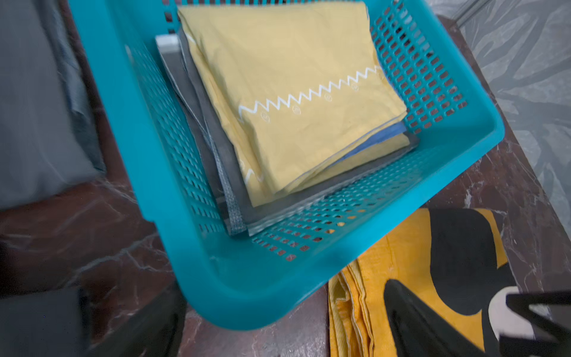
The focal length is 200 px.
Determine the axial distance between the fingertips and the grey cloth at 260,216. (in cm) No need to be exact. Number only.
8

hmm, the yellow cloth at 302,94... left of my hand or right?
right

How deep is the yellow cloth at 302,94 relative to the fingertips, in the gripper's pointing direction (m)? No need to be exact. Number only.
0.17

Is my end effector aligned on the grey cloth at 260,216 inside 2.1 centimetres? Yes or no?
No.

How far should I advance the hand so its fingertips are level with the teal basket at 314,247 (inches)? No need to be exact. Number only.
1

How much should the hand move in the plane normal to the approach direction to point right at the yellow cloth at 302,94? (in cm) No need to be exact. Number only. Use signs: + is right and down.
[2, -7]

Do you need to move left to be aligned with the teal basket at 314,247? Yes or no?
No.

